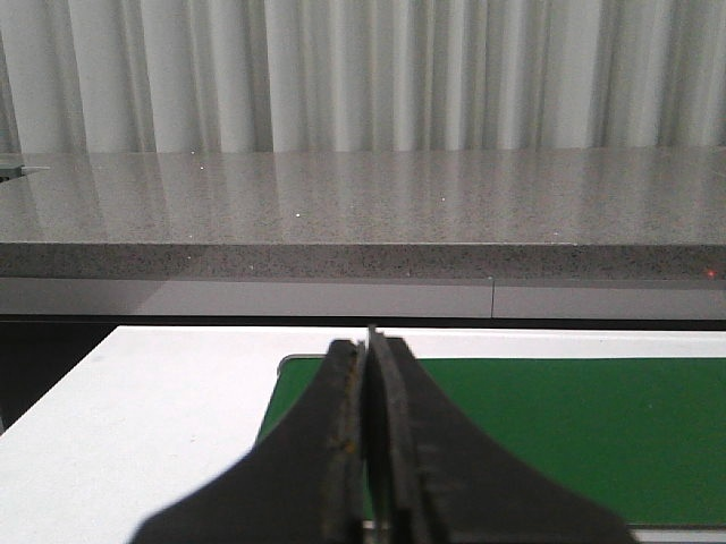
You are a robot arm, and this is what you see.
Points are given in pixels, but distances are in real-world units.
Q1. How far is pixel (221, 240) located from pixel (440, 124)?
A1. Around 67.0 cm.

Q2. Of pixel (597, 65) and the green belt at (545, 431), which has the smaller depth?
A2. the green belt at (545, 431)

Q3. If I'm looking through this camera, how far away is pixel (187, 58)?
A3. 112.6 cm.

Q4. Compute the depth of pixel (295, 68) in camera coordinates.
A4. Estimated at 109.9 cm.

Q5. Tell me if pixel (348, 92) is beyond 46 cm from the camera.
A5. Yes.

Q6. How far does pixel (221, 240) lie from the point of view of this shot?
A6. Estimated at 59.6 cm.

